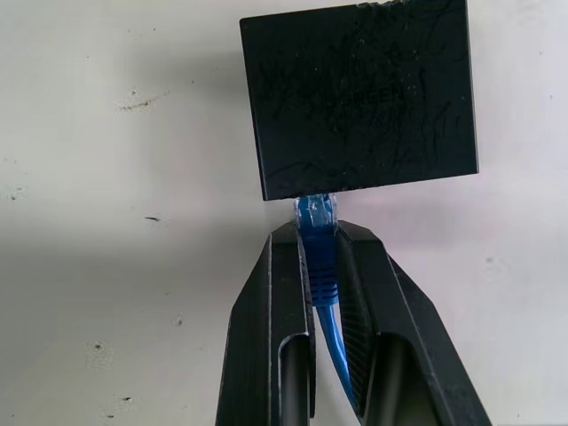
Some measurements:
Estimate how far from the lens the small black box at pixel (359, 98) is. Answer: 77 millimetres
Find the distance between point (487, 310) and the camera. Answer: 117 millimetres
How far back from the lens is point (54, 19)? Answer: 98 millimetres
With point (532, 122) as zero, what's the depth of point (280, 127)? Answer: -35 millimetres
